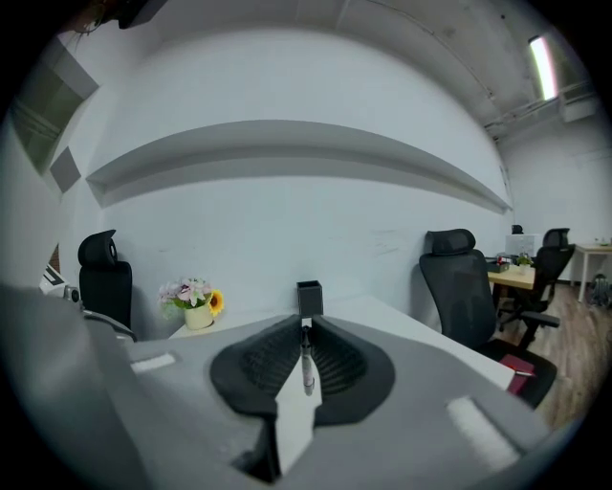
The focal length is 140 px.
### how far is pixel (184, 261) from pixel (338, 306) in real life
I get 67.0 cm.

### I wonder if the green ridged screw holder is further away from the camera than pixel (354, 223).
This image doesn't seem to have a green ridged screw holder in it.

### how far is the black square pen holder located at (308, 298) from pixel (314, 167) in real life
~55.0 cm

